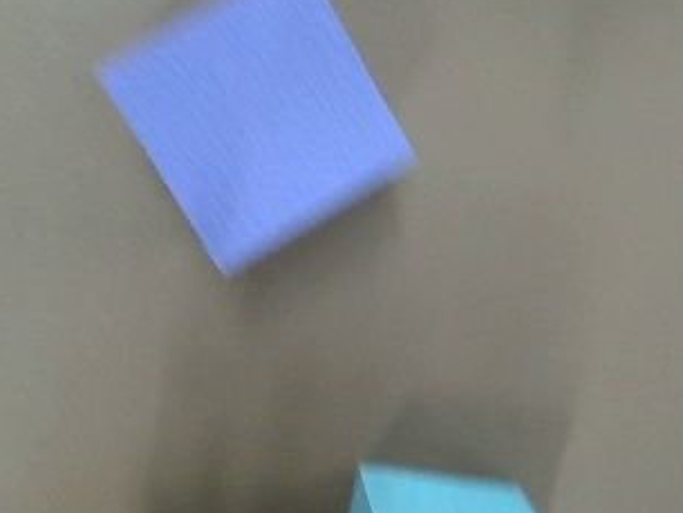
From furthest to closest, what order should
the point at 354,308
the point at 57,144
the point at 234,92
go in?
the point at 354,308, the point at 57,144, the point at 234,92

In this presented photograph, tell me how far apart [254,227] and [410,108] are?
80mm

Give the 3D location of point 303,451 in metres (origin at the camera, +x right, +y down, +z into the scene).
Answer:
(-0.013, 0.068, 0.305)

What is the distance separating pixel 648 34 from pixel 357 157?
123mm

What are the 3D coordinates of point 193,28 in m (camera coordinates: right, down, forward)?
(-0.038, -0.059, 0.223)

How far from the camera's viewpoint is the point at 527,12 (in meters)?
0.284

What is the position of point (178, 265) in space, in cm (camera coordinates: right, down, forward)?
(-5.4, 0.3, 28.9)

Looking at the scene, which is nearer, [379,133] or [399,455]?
[379,133]

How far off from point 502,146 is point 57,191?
0.148 meters

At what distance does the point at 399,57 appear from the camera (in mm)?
283

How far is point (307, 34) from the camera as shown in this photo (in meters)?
0.227

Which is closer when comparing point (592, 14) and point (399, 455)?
point (592, 14)

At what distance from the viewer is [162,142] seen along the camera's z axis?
228 mm

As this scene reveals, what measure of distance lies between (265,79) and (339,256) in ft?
0.272

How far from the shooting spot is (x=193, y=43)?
22.4 centimetres

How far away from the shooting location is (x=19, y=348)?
28.7cm

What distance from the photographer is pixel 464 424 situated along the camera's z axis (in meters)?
0.311

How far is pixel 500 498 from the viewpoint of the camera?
11.97 inches

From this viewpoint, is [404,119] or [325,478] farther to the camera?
[325,478]

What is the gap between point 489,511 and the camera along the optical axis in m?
0.292

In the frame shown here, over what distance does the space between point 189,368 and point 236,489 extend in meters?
0.047

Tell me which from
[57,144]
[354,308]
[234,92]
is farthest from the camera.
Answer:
[354,308]

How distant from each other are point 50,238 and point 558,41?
180 mm
